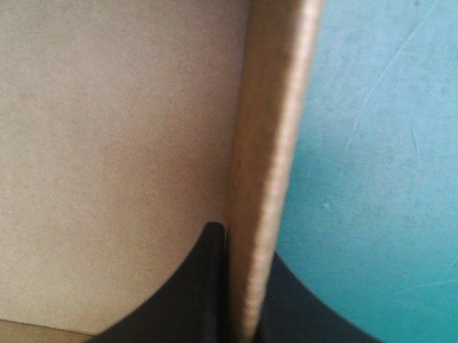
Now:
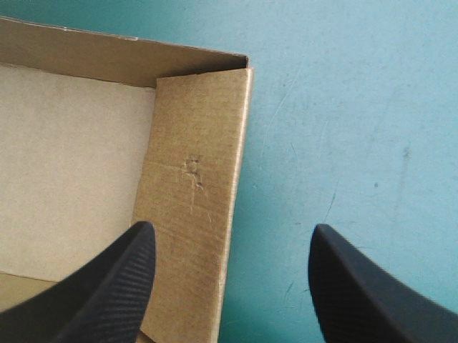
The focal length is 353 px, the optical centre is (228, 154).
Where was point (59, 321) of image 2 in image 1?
on the gripper
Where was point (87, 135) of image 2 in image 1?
[16, 84]
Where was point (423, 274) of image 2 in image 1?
out of view
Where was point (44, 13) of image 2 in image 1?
out of view
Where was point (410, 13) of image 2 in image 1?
out of view
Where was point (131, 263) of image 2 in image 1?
on the gripper
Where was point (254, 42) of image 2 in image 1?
out of view
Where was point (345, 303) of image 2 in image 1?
on the gripper
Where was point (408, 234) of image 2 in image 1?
out of view
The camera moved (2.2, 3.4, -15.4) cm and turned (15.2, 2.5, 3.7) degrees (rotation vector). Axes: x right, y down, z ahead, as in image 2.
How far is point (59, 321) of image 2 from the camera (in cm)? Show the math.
Same point in image 1: it moves with the camera, so can't triangulate
Depth by eye ≈ 6.4 cm
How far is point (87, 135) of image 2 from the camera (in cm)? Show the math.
Same point in image 1: (16, 84)
Lens distortion: small
With the camera's turn undone = (16, 84) rotated by (-15.2, -2.5, -3.7) degrees = (-4, 192)
Parallax in x = -4 - 87 = -91 px
Pixels from centre = -4 - 228 = -232 px
Depth = (focal length · move right - pixels from centre · move ahead) / parallax = (353 · 2.2 - (-232) · (-15.4)) / (-91) = (776.6 - 3572.8) / (-91) = -2796.2 / (-91) = 30.7 cm
